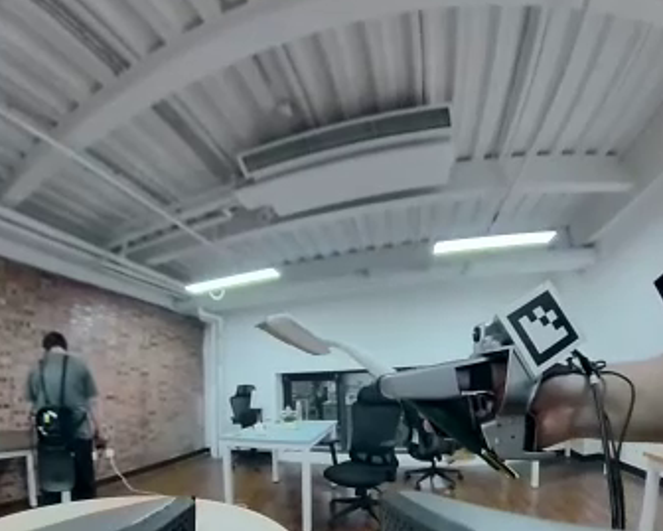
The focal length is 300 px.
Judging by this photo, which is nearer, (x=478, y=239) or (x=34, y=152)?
(x=34, y=152)

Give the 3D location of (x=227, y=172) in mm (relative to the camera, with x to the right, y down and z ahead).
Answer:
(-835, -803, 2444)

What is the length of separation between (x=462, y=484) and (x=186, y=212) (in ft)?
12.197

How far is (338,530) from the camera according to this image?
5.461 feet

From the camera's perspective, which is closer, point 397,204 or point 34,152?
point 34,152

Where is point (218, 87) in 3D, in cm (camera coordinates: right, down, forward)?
(-64.8, -113.0, 172.3)

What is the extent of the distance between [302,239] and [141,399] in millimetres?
2893

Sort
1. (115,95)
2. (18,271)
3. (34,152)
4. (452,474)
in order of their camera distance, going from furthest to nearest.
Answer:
(452,474) > (18,271) > (34,152) > (115,95)

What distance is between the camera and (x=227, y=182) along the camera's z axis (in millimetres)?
2539

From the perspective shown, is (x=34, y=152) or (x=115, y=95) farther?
(x=34, y=152)

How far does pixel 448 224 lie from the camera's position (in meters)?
3.624

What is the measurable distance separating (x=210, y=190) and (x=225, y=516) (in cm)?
237.3

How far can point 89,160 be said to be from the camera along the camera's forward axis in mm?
1910

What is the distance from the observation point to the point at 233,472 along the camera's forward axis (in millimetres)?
2894

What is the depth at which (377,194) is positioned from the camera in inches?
95.25

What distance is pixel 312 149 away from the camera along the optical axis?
1.902 meters

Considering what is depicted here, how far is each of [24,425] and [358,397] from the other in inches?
123.57

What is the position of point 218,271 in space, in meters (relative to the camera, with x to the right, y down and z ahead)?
(-1.663, 0.041, 4.250)

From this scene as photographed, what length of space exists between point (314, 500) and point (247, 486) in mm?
820

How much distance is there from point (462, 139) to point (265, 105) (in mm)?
1524

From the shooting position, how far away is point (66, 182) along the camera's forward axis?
6.666 feet

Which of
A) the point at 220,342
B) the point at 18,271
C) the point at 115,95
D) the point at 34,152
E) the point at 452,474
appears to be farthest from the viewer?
the point at 220,342

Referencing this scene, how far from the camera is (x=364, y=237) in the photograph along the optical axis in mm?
3842
